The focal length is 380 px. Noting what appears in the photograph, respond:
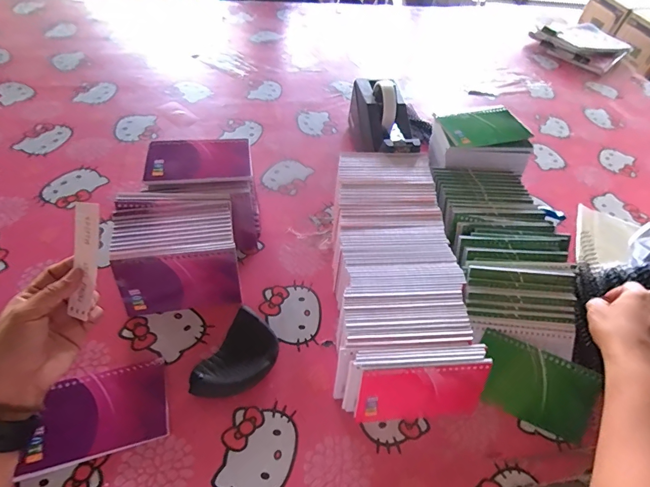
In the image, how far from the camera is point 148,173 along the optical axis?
47.3 centimetres

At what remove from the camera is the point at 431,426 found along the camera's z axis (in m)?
0.40

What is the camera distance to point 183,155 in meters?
0.50

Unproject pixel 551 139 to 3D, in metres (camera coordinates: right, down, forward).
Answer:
(0.456, -0.211, 0.759)

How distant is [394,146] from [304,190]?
0.510 ft

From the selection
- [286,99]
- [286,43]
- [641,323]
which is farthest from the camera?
[286,43]

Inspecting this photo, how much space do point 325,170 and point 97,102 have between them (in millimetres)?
447

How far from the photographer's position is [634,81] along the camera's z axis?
3.114ft

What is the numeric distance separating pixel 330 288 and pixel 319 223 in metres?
0.11

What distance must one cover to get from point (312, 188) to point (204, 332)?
0.28 m

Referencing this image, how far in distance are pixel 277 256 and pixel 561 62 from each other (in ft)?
3.15

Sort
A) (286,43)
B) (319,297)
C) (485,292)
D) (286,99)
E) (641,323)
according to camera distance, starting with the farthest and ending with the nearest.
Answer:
1. (286,43)
2. (286,99)
3. (319,297)
4. (485,292)
5. (641,323)

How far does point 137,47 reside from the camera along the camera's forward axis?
0.95 m

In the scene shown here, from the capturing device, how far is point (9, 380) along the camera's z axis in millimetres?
300

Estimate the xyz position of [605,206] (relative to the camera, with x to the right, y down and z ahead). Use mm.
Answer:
(476, -63, 639)

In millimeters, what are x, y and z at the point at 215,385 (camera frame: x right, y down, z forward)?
(-113, 146, 389)

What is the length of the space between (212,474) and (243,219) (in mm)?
293

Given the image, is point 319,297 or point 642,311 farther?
point 319,297

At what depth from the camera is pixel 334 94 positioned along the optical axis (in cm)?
78.7

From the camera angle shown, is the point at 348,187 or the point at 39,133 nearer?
the point at 348,187

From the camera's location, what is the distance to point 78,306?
348mm

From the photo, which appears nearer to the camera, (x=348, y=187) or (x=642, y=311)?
(x=642, y=311)

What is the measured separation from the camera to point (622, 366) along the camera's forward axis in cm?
34.0
